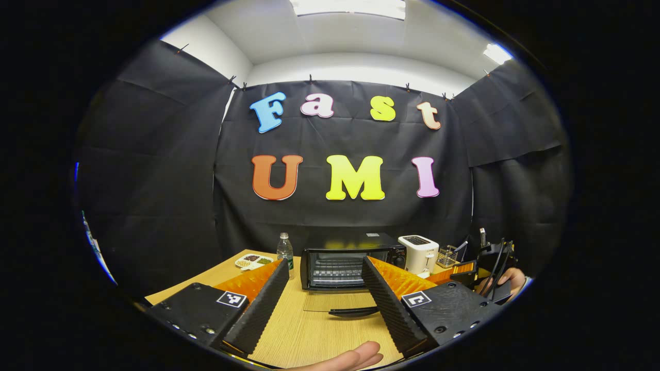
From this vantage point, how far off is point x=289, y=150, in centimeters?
About 93 cm.

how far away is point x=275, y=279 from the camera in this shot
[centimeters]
About 10 cm.

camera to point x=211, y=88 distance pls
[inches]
About 25 in.

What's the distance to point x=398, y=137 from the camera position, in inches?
About 37 in.

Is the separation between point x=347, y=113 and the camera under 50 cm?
No.

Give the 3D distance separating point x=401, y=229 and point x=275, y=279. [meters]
About 0.89 m.

